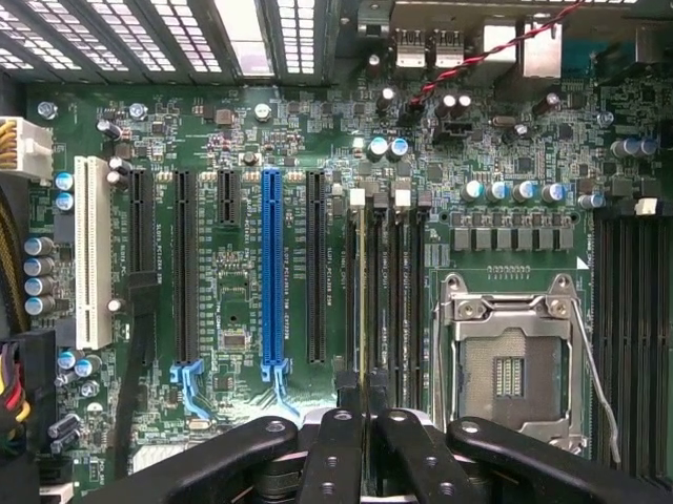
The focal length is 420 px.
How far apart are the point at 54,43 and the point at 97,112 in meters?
0.039

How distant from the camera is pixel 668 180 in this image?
8.24 inches

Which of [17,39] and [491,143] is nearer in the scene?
[17,39]

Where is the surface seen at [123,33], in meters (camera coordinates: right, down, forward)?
(-0.079, -0.083, 0.152)

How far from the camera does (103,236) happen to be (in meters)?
0.188

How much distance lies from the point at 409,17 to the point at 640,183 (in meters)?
0.142

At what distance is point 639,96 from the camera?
0.684 ft

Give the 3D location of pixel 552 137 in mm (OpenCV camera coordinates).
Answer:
(109, -60, 206)

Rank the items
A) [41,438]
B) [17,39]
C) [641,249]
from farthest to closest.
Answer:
[641,249] → [41,438] → [17,39]

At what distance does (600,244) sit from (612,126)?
0.061m

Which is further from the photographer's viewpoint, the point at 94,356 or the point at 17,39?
the point at 94,356

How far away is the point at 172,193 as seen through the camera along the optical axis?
0.197m

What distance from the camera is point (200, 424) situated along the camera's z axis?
0.650 ft

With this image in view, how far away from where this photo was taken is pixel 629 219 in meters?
0.205

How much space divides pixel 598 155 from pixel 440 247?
9.4 cm

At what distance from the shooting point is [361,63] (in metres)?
0.198

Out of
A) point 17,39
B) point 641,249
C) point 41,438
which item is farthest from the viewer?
point 641,249

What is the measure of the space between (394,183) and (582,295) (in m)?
0.111

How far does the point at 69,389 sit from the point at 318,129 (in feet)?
0.565

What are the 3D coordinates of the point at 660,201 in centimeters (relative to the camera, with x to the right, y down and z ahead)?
(15.1, -2.6, 19.0)

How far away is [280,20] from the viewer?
0.473 feet

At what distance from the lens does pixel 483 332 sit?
7.83 inches

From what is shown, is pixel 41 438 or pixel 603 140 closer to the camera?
pixel 41 438
